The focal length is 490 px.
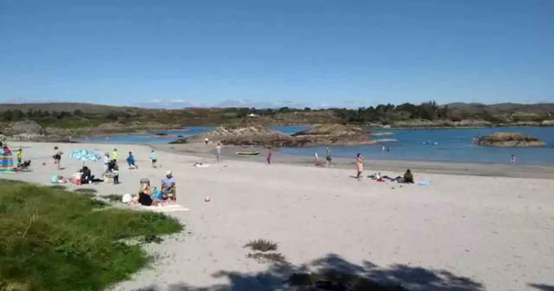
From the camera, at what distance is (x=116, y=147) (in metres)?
54.8

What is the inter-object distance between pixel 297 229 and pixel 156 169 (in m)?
19.2

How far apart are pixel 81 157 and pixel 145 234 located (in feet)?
89.0

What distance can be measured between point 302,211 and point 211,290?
754 cm

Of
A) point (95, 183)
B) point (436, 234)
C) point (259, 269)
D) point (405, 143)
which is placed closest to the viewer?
point (259, 269)

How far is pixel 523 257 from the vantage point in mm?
9633

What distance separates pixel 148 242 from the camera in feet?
33.6

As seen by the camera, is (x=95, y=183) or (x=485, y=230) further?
(x=95, y=183)

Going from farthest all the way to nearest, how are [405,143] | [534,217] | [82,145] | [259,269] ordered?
[405,143] → [82,145] → [534,217] → [259,269]

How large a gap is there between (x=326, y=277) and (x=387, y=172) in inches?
842

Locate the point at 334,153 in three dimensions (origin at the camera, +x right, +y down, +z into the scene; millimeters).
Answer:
(6048, 890, 51438)

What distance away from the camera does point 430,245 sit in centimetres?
1056

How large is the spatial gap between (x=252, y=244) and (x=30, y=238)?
429 cm

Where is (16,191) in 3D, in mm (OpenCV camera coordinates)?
(-7661, 1341, 14328)

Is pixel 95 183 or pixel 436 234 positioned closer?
pixel 436 234

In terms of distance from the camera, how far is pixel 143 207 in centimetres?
1449

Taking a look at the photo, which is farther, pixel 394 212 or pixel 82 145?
pixel 82 145

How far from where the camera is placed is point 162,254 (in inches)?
370

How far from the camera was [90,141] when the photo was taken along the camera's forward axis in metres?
75.9

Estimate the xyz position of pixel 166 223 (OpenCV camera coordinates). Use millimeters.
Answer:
(-2708, 1913, 11945)

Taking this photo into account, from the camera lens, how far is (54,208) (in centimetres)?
1243

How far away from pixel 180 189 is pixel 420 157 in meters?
29.9

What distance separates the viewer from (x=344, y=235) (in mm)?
11500
